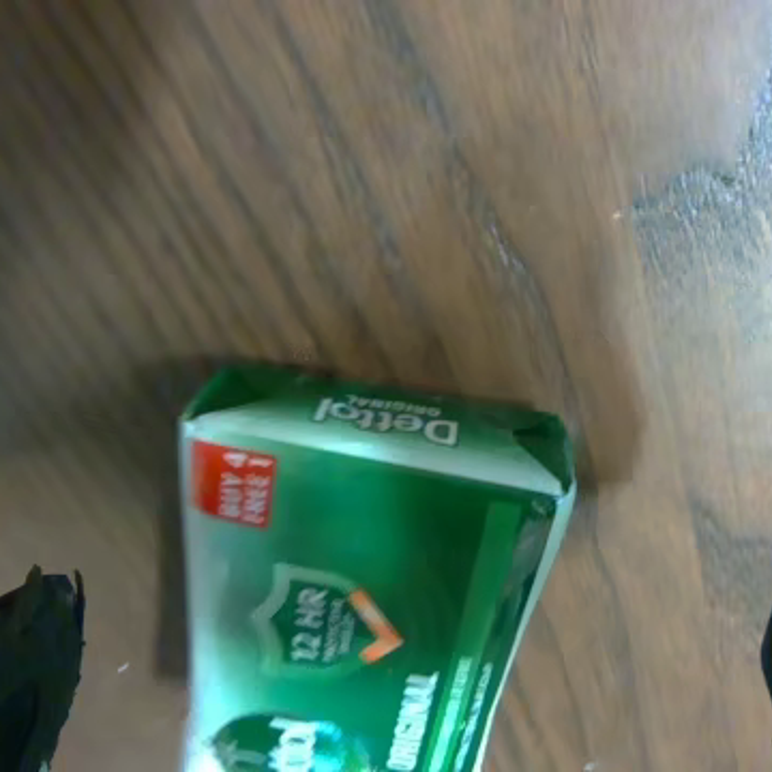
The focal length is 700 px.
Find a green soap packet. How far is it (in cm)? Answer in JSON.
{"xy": [380, 496], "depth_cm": 9.5}
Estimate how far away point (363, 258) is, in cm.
10.7
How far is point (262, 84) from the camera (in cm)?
9.7
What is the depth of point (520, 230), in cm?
10.3
